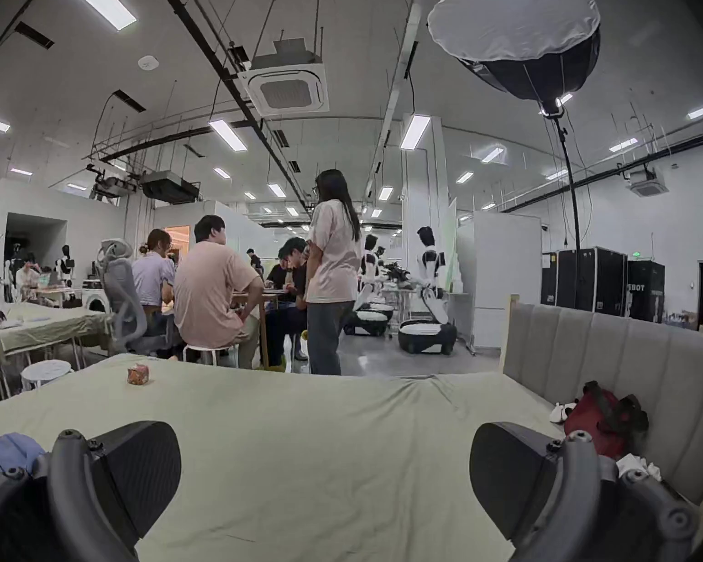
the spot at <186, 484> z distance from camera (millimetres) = 354
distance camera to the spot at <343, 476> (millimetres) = 465
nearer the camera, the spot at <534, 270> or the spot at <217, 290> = spot at <217, 290>
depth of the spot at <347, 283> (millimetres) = 1457
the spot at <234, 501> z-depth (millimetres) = 346
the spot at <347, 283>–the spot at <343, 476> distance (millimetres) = 1075
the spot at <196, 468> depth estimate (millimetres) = 413
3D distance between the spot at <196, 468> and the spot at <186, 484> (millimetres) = 59
